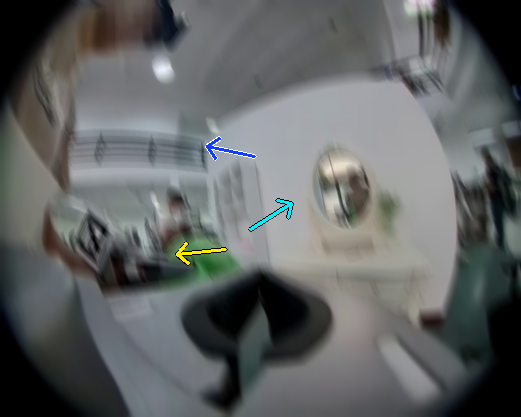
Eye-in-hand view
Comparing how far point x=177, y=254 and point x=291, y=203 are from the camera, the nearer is point x=177, y=254.
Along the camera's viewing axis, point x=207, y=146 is 3.2 metres out.
